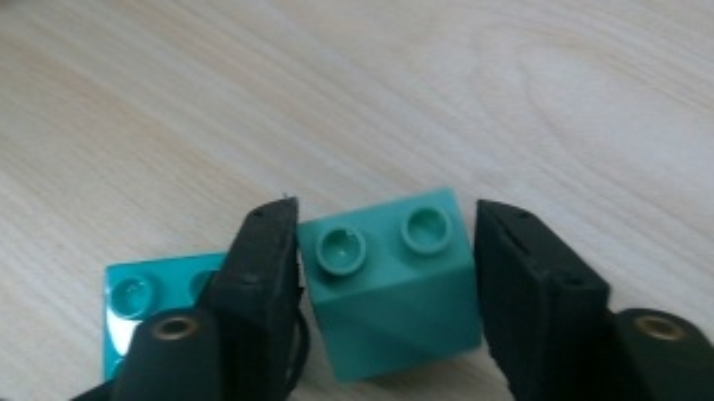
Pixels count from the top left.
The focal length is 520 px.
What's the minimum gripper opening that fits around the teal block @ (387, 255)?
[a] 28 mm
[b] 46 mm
a
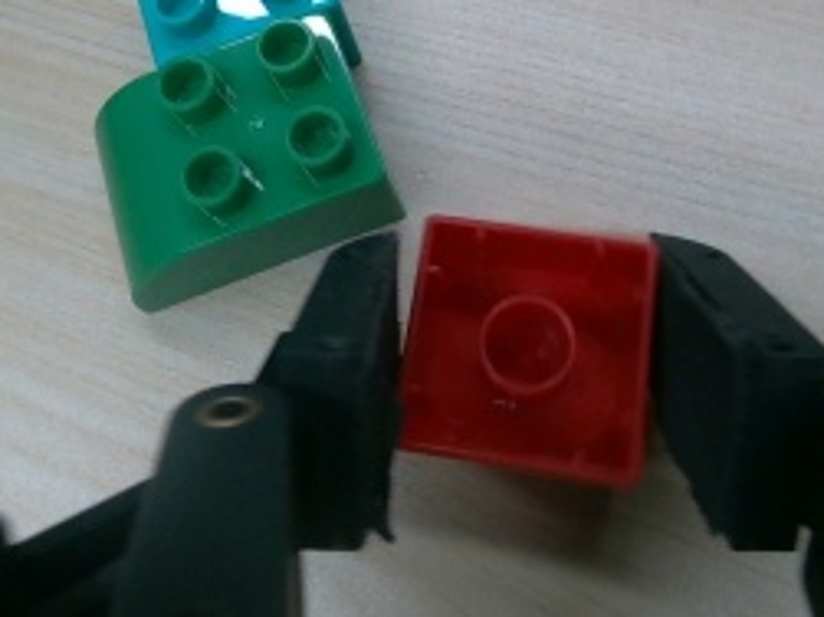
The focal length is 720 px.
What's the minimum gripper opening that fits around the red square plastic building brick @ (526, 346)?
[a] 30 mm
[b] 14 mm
a
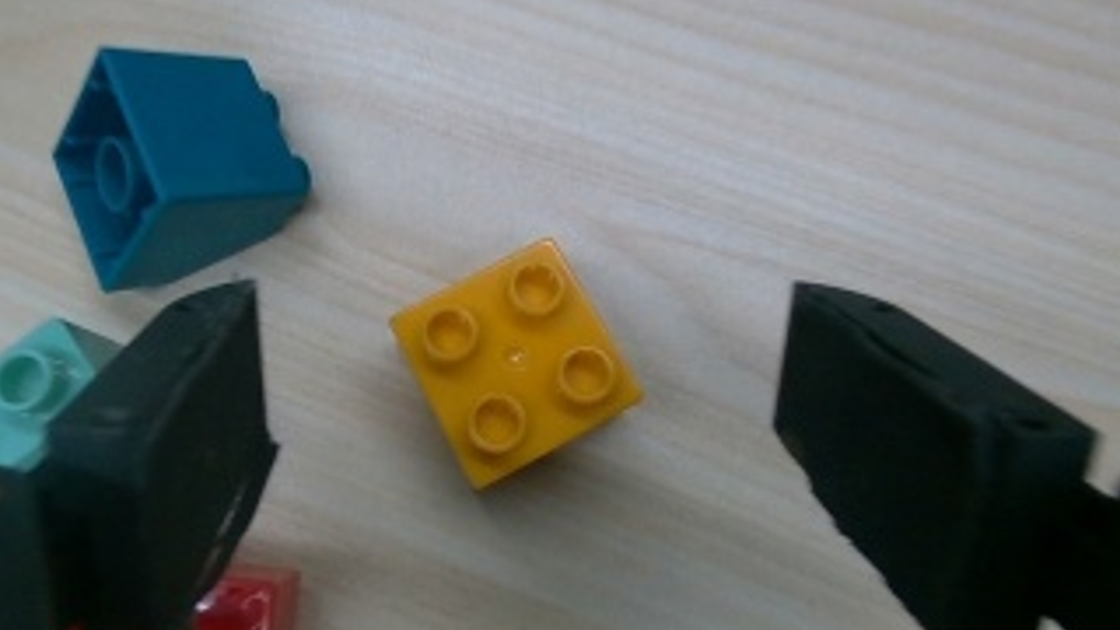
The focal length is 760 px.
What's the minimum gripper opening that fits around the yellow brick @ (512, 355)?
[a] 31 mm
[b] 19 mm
a
